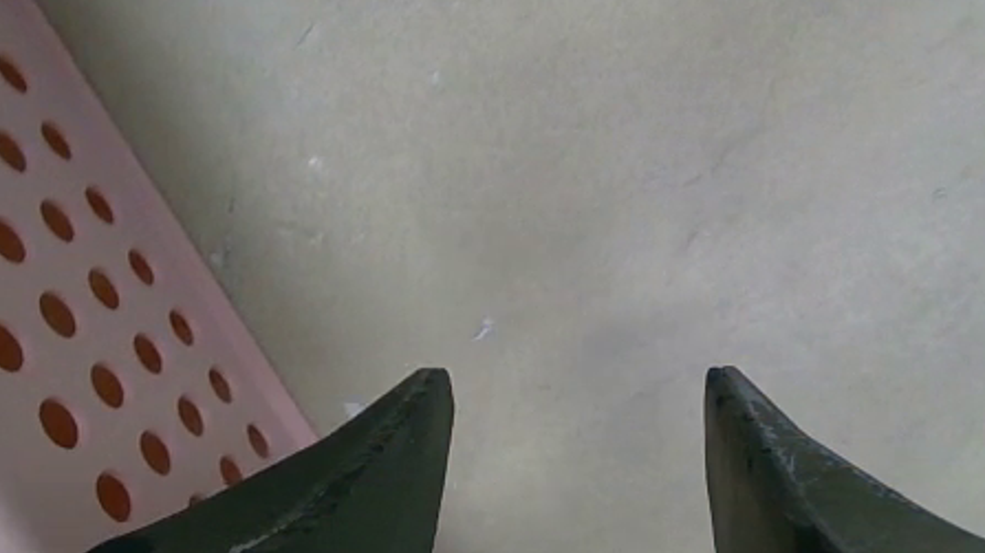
1. Would a move to the left bring the gripper in line with the pink basket at (91, 388)? (Y/N)
Y
2. Depth to the pink basket at (91, 388), please.
~14.2 cm
